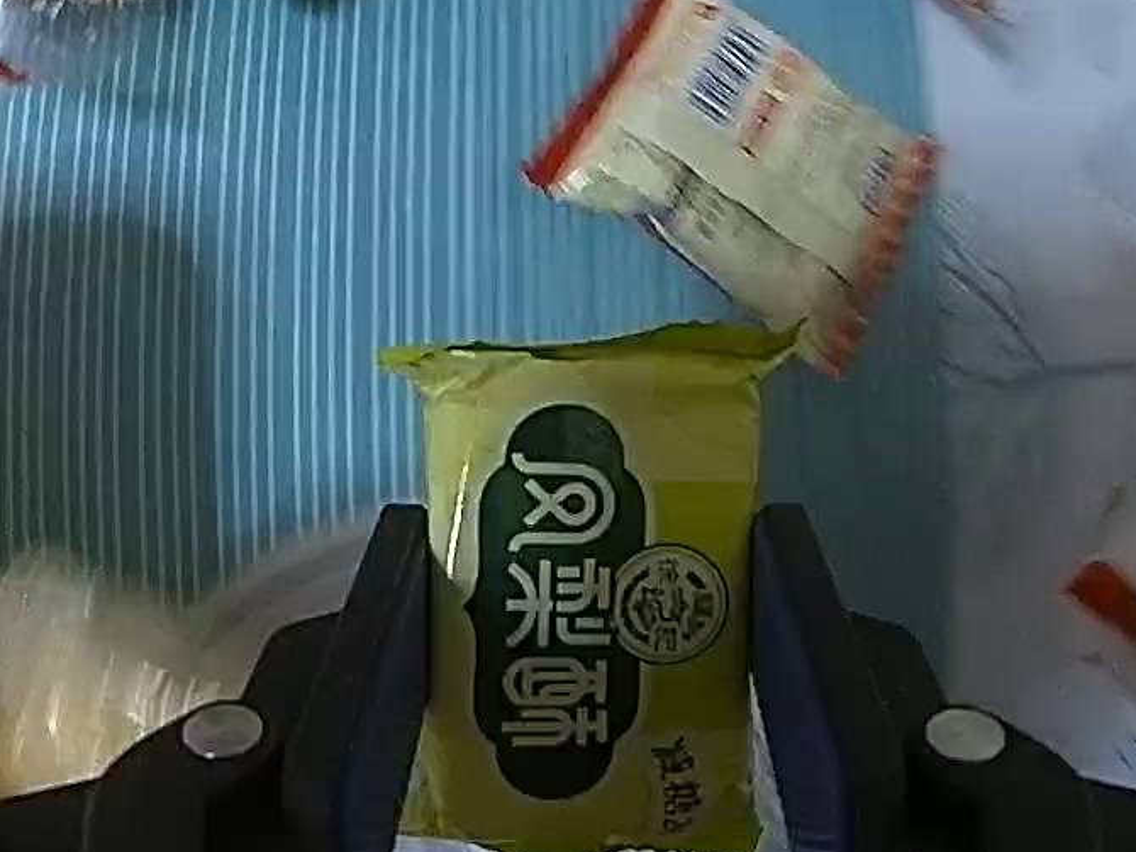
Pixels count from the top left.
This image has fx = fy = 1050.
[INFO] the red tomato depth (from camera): Red tomato not visible
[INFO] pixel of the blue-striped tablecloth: <314, 179>
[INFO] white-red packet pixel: <738, 162>
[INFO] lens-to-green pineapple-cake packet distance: 4.5 in
